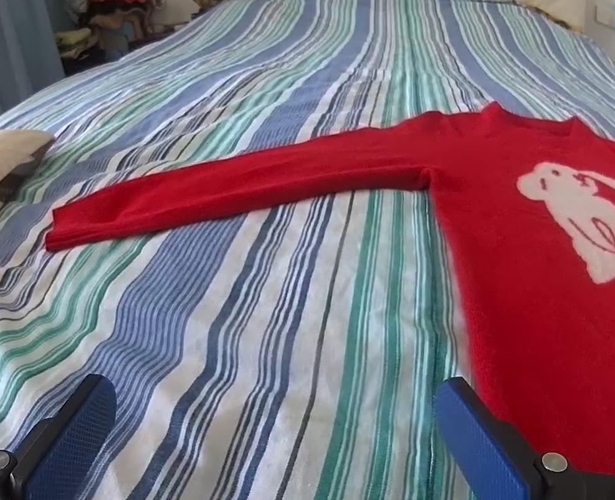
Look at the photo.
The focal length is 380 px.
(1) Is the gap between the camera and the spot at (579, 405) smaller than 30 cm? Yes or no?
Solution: Yes
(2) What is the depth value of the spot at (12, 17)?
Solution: 101.4 cm
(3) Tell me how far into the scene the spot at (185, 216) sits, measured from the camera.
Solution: 27.8 cm
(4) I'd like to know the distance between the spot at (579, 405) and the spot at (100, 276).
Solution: 30.3 cm
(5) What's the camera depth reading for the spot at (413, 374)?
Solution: 17.7 cm
